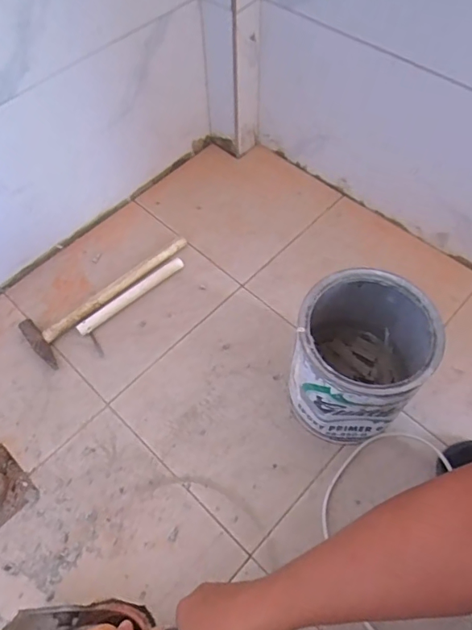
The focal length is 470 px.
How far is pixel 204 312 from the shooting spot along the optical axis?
822 millimetres

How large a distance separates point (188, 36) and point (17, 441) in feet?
2.608

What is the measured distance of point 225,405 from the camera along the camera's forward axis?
0.727 m

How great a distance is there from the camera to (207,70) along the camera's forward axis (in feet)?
3.135

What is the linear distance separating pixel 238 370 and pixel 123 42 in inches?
23.45

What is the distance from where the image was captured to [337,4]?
0.725 m

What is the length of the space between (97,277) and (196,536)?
486mm

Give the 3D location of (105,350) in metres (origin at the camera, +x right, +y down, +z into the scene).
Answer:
(-0.222, 0.061, 0.794)

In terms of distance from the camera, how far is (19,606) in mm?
601

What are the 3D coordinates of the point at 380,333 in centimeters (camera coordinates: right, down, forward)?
(22.0, 2.8, 71.4)

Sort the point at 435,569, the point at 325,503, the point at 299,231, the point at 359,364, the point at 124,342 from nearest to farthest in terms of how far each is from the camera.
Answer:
the point at 435,569 → the point at 325,503 → the point at 359,364 → the point at 124,342 → the point at 299,231

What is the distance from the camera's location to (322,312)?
67.3 centimetres

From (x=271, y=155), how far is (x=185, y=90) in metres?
0.226

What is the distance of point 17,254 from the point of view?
846 millimetres

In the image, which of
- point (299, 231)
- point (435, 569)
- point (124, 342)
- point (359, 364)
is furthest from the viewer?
point (299, 231)

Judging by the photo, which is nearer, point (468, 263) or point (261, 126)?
point (468, 263)

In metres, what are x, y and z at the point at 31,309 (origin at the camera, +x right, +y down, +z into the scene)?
(-0.366, -0.009, 0.840)

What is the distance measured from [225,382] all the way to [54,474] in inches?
11.24

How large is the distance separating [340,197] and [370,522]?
718mm

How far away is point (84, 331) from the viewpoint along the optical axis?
79.5 cm

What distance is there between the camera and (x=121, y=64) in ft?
2.750

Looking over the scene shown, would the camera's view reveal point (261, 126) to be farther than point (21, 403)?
Yes

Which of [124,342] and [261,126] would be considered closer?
[124,342]
